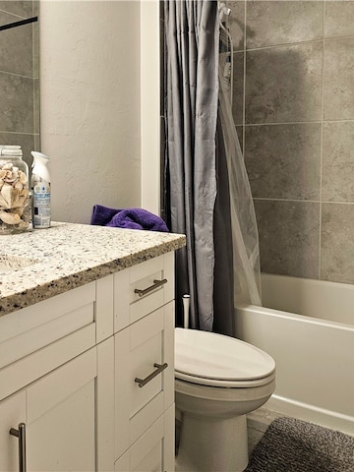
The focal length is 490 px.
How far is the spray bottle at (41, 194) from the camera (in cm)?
147.5
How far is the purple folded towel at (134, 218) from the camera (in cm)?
180.7
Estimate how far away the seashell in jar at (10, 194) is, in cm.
135.0
